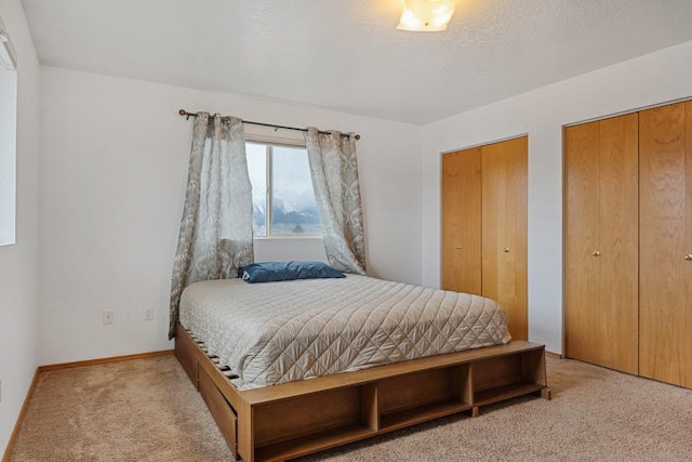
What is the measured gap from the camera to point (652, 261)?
115 inches

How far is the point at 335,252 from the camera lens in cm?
419

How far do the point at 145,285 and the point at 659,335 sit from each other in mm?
3919

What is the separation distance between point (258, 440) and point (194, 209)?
7.26 feet

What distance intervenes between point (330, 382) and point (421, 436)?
0.58m

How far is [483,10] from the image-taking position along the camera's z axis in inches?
92.0

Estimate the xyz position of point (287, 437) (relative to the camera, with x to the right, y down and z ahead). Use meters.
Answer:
(-0.27, 0.96, 1.92)

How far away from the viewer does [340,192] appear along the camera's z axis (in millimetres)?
4285

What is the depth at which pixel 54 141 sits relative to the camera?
10.3 ft

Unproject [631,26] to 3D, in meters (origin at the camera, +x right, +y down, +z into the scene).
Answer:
(1.74, -1.25, 2.52)

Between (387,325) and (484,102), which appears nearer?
(387,325)

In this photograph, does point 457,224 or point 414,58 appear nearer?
point 414,58

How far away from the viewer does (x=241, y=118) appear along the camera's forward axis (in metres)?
3.85

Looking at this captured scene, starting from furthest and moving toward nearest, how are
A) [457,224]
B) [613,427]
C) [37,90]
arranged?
[457,224] > [37,90] > [613,427]

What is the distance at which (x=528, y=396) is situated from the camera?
2570 millimetres

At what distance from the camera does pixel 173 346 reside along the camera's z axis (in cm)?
357

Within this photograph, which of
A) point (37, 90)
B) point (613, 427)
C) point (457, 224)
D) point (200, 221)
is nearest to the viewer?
point (613, 427)

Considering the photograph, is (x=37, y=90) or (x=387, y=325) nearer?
(x=387, y=325)

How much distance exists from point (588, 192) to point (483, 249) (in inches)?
46.1

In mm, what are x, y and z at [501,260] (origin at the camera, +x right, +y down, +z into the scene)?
(1518, 286, 4051)

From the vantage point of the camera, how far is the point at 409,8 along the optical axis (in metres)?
2.17

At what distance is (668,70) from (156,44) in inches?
137

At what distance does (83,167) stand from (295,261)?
1.92m
